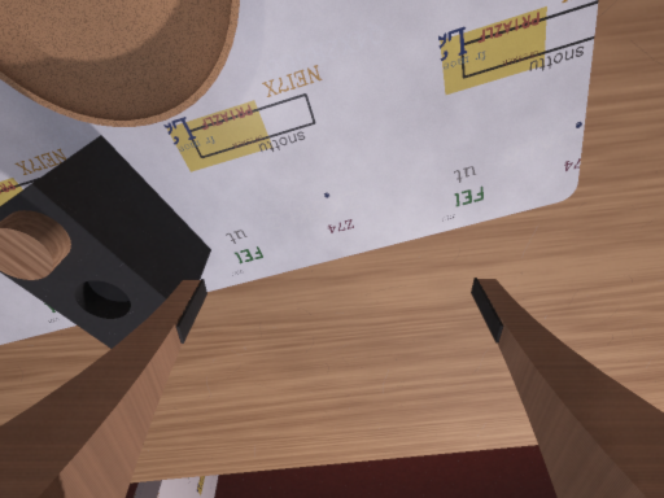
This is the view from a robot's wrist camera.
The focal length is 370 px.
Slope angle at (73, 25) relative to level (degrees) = 0
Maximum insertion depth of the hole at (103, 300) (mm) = 16
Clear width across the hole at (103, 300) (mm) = 33
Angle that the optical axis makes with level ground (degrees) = 55
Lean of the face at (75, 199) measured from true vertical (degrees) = 0
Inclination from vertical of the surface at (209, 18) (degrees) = 62
